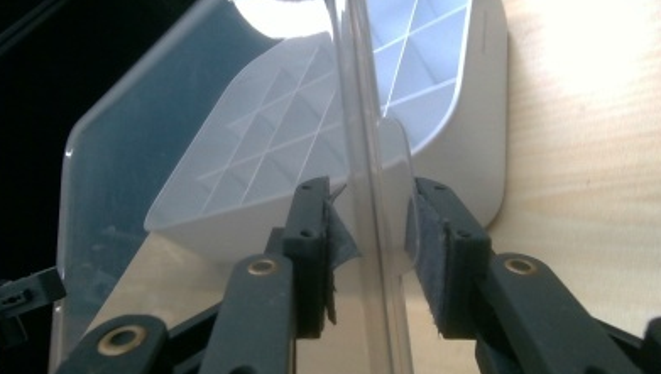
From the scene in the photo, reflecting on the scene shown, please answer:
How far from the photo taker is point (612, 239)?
0.542 feet

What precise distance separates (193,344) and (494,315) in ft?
0.179

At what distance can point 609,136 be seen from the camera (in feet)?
0.629

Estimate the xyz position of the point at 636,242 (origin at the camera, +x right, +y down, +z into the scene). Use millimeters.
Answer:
(135, 25, 159)

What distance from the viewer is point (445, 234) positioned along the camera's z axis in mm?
75

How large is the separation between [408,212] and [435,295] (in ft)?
0.076

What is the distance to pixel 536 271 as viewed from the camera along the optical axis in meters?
0.069

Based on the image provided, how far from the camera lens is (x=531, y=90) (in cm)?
24.1

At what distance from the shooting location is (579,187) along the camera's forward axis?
0.187m

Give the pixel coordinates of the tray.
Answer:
(452, 88)

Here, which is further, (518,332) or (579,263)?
(579,263)

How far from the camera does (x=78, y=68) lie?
965 millimetres

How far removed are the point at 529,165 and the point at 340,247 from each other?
0.560 ft

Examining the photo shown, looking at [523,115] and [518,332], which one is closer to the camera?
[518,332]

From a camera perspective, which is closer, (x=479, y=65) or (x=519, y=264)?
(x=519, y=264)

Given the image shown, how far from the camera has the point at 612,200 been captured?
174 millimetres

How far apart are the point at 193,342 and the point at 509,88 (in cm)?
25.9

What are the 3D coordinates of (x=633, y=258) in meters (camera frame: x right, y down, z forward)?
(0.131, 0.031, 0.156)
